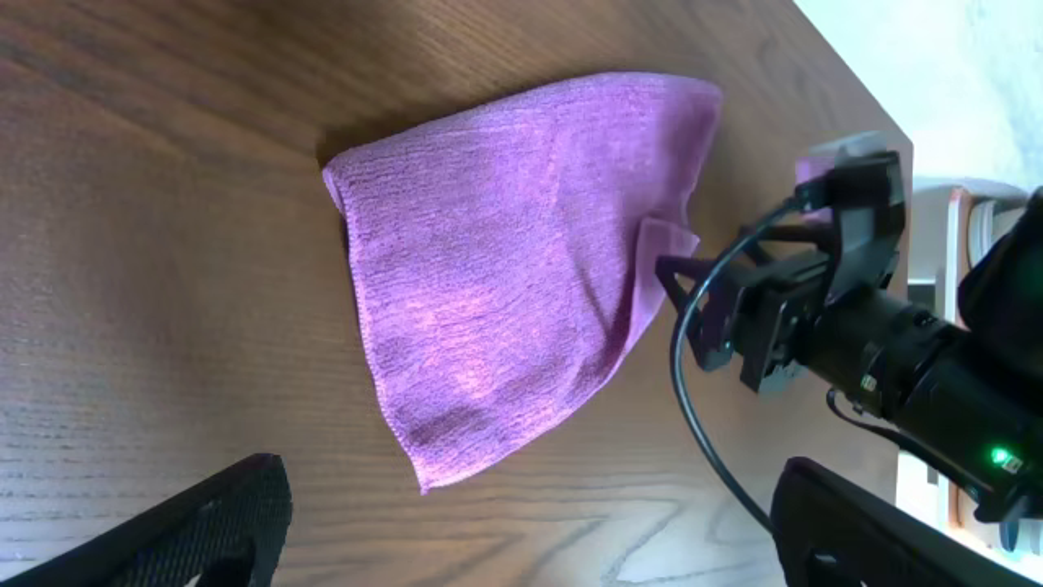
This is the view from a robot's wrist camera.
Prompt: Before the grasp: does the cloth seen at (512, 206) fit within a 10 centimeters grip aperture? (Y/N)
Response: N

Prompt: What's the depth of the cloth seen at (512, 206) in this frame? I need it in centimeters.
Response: ~31.4 centimeters

